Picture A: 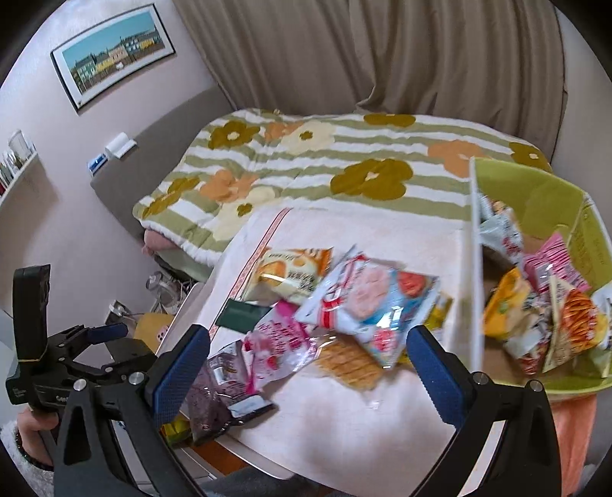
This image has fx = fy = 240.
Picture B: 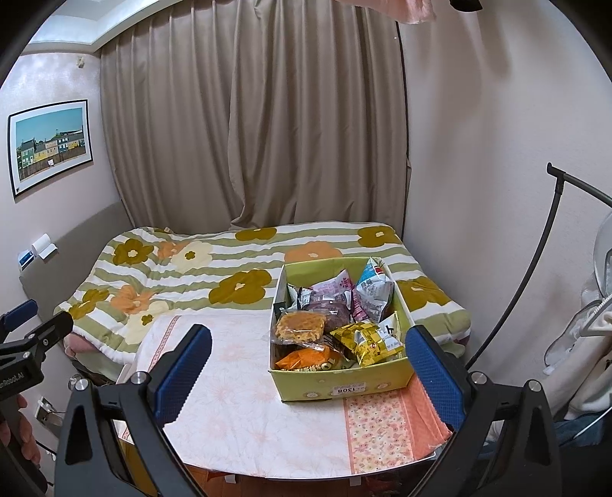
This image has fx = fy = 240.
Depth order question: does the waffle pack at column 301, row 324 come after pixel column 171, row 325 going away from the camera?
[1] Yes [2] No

[2] No

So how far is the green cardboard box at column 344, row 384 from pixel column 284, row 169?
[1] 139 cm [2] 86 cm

[1] 139 cm

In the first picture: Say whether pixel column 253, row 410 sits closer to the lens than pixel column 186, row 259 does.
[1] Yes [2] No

[1] Yes

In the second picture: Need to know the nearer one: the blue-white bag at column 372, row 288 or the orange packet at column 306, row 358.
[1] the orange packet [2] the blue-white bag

[1] the orange packet

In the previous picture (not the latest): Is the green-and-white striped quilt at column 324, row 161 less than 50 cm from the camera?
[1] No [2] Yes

[1] No

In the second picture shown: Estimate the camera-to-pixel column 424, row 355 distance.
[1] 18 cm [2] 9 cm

[2] 9 cm

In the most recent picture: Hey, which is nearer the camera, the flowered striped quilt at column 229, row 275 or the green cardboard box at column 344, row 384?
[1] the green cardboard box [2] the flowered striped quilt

[1] the green cardboard box

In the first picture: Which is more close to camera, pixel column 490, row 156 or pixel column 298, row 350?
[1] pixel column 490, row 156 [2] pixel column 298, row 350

[2] pixel column 298, row 350

